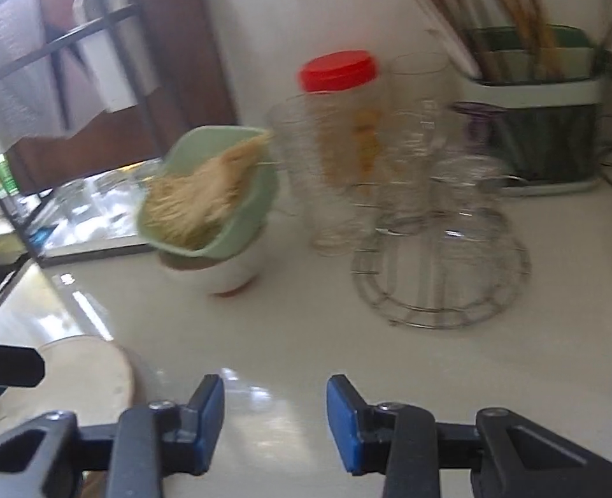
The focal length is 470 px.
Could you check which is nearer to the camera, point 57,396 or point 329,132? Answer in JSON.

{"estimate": "point 57,396"}

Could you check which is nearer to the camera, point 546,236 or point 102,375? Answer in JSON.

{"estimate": "point 102,375"}

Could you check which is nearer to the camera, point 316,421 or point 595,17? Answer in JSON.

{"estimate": "point 316,421"}

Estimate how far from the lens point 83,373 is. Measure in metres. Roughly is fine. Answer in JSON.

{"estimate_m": 0.37}

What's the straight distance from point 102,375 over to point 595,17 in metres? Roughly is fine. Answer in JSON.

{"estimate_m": 0.65}

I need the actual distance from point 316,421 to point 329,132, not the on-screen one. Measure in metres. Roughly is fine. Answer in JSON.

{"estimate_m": 0.28}

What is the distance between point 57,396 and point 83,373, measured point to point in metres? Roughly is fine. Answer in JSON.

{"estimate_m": 0.04}

